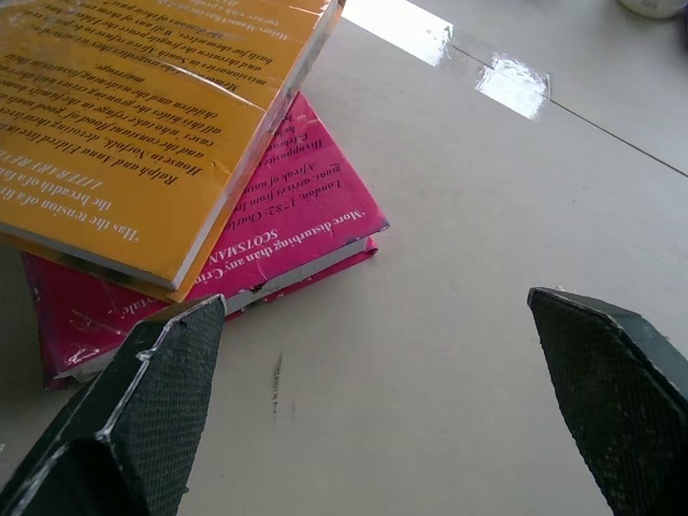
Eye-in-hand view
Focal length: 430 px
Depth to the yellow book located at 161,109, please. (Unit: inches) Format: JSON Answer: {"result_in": 5.7}
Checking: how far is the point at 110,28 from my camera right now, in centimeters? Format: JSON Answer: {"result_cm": 16.0}
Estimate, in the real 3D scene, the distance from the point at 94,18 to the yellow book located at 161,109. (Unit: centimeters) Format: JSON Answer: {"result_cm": 5.5}
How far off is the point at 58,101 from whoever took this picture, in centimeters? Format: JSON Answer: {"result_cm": 14.1}
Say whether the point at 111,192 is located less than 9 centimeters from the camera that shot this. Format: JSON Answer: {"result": false}
